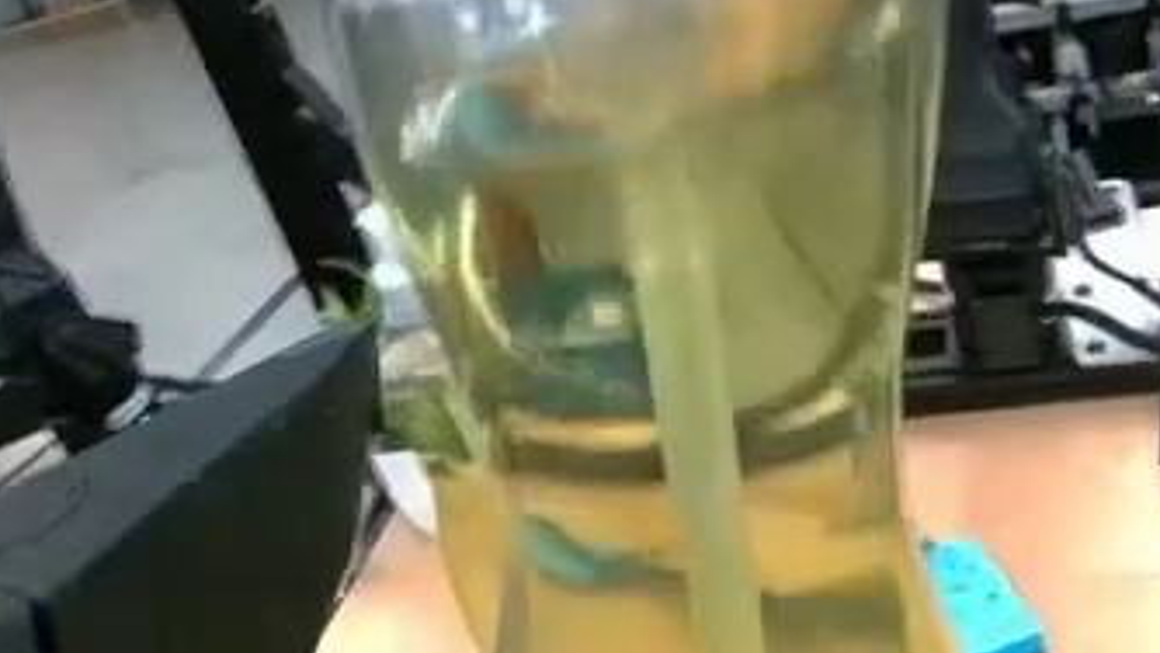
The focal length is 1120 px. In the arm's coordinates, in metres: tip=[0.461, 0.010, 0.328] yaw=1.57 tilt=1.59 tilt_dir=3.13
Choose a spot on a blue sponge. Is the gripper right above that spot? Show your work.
Blue sponge: at (991, 620)
Spot straight below the gripper: (763, 363)
Offset right in the image ≈ 0.049 m
Offset up in the image ≈ 0.271 m, after correcting for the viewing angle (in raw pixels, the point is below the landing spot)
Image right, in the arm's axes = (cos(yaw), sin(yaw)) = (cos(1.57), sin(1.57)) = (0.001, 1.000)
Image up, in the arm's axes = (-sin(yaw), cos(yaw)) = (-1.000, 0.001)
Move = offset right · image right + offset up · image up = 0.049 · (0.001, 1.000) + 0.271 · (-1.000, 0.001) = (-0.271, 0.049) m
Target = tip + move = (0.461, 0.010) + (-0.271, 0.049) = (0.190, 0.059) m
Length of the move = √((-0.271)² + 0.049²) = 0.275 m
Lined up (within 0.02 m)? 0.275 ≥ 0.02, so no
